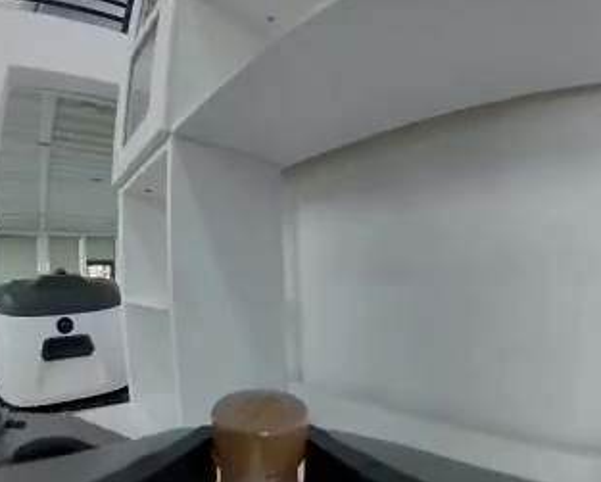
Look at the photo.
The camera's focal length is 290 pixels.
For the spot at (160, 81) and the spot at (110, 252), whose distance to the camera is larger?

the spot at (110, 252)

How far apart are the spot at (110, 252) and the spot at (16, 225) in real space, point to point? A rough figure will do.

207 cm

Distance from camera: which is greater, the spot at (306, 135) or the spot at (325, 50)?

the spot at (306, 135)

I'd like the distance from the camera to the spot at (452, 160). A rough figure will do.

39 cm

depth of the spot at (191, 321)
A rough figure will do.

39 cm

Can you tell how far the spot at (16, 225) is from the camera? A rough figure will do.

373 cm

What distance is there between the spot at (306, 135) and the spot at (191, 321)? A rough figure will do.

33 cm

